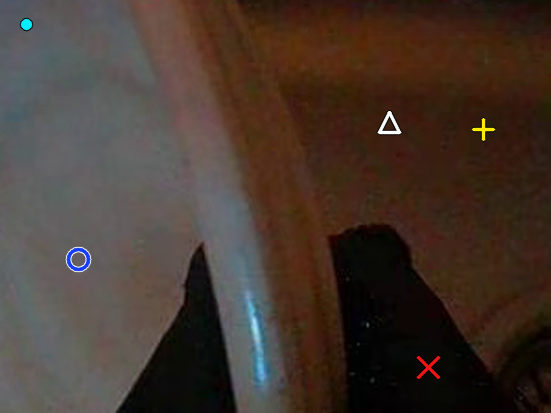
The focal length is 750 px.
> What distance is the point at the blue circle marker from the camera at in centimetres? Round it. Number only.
13
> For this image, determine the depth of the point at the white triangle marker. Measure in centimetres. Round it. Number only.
29
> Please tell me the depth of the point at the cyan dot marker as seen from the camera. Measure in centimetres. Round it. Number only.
11
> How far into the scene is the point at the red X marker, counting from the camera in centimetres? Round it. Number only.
7
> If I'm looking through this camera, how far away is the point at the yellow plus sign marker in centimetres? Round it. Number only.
29
